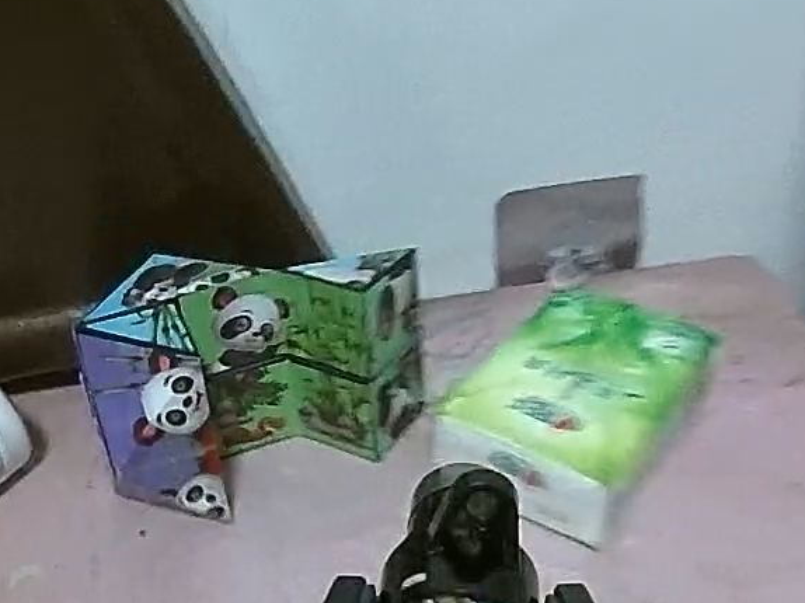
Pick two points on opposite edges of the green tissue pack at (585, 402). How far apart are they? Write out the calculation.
Physical size ≈ 5.5 cm
Endpoints: (497, 345), (659, 451)
Size in pixels = sqrt((659 - 497)^2 + (451 - 345)^2) = 194 px
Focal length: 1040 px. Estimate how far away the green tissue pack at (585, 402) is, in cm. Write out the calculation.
Depth = focal length * physical size / size in pixels = 1040 * 5.5 / 194 = 29.5 cm
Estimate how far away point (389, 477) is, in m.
0.290
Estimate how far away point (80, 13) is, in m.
0.252
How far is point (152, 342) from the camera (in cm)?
25.0
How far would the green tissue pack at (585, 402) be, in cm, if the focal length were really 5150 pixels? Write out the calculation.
Depth = focal length * physical size / size in pixels = 5150 * 5.5 / 194 = 146.0 cm
